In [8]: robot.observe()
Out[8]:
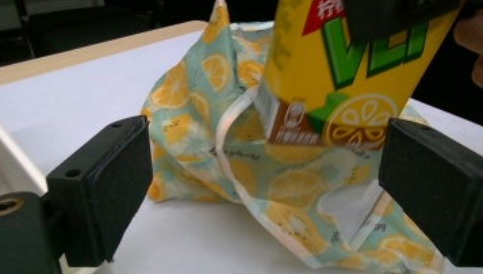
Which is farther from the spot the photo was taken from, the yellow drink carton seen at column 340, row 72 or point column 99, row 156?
the yellow drink carton seen at column 340, row 72
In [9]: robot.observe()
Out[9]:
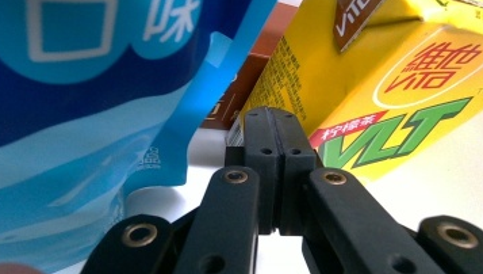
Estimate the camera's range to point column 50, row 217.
6.2 cm
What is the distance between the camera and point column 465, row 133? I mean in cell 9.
25.5 cm
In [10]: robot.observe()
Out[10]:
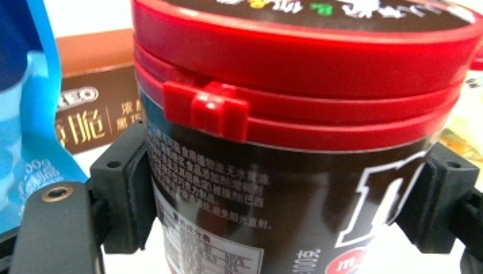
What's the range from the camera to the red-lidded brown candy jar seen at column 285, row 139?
4.4 cm
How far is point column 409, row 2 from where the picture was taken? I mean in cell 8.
10.2 cm
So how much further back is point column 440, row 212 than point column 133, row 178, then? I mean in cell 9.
7.2 cm
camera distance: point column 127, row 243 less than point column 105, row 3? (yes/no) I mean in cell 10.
yes
